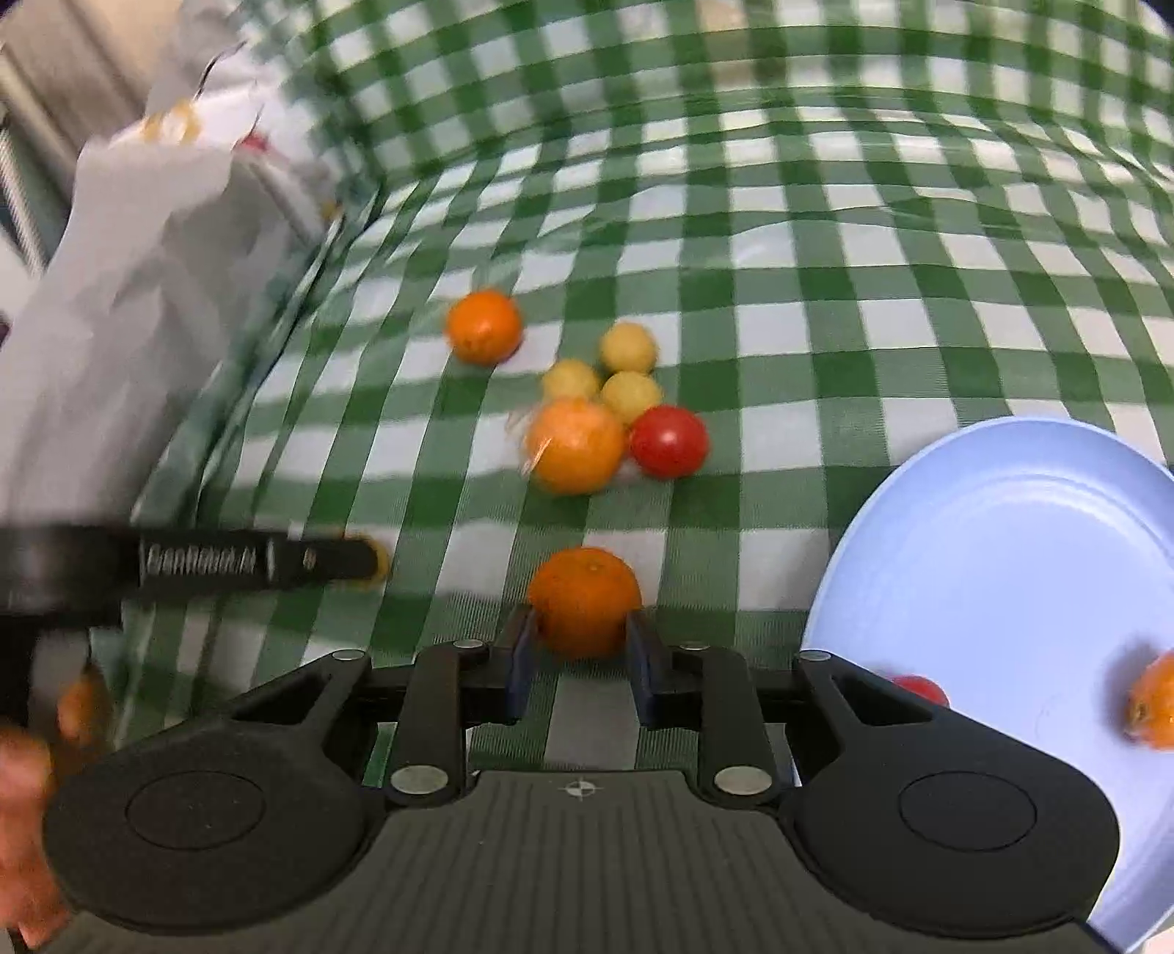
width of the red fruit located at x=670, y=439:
3.1 centimeters
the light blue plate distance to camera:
15.2 centimeters
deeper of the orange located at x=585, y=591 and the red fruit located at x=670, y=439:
the red fruit
